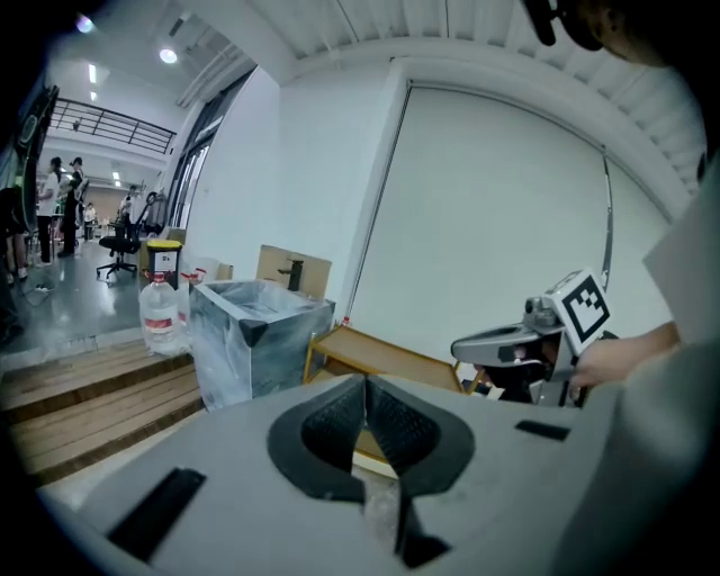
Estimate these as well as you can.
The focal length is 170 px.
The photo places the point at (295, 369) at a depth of 69.5 cm.
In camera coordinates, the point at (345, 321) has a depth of 101.2 cm.
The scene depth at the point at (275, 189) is 107.1 cm.
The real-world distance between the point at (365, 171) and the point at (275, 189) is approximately 70.6 cm.
